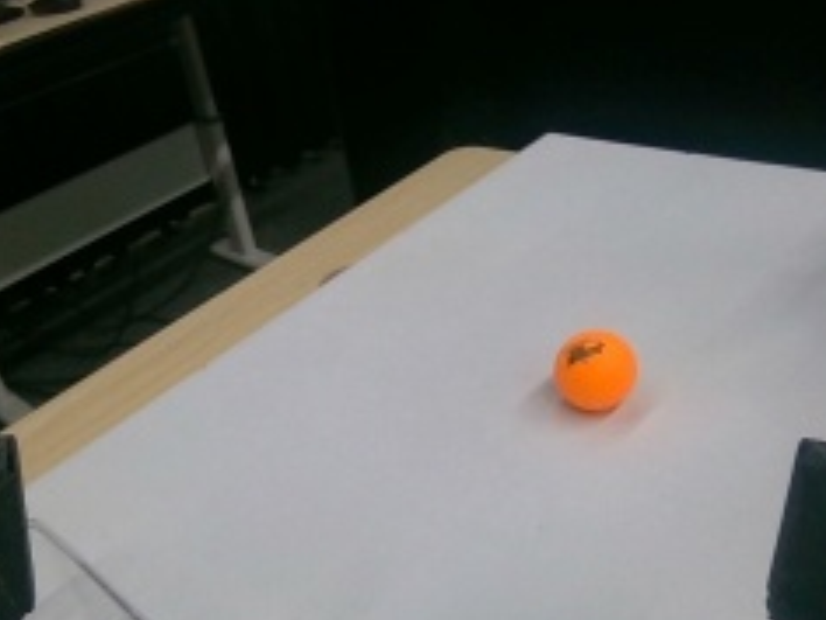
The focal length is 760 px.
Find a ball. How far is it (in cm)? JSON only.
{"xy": [596, 366], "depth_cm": 37.1}
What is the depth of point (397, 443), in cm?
40.7
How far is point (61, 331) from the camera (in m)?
1.97
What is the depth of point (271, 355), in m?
0.49
